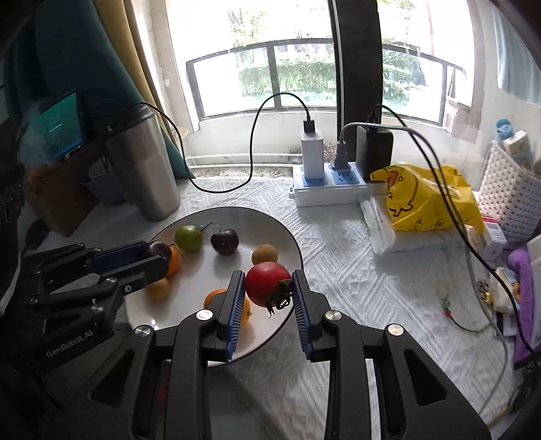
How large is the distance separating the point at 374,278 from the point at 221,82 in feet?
6.331

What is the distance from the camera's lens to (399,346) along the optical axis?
0.054 m

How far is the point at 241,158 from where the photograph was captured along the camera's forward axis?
6.196ft

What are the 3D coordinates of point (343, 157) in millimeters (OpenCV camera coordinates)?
(107, -89, 269)

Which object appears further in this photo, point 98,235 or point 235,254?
point 98,235

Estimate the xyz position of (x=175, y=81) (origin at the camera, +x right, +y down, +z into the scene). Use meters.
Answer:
(-0.827, -1.263, 1.429)

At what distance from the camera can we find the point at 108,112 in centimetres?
24.4

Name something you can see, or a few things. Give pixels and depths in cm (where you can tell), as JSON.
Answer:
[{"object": "red tomato", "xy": [266, 283], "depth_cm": 10.9}, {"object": "balcony window", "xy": [304, 74]}, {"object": "bench", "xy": [338, 257], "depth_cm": 20.2}]

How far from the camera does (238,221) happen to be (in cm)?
23.5

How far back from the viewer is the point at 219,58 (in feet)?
4.439

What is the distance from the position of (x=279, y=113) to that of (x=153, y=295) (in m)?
1.723

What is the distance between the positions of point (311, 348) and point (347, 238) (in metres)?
0.170

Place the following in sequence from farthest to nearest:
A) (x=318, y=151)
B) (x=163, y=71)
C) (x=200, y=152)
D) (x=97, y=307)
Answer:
1. (x=200, y=152)
2. (x=163, y=71)
3. (x=318, y=151)
4. (x=97, y=307)

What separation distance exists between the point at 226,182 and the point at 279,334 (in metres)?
0.259

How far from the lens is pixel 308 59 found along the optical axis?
49.67 inches

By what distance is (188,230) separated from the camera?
0.712 ft

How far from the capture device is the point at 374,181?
0.788 ft

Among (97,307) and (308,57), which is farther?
(308,57)
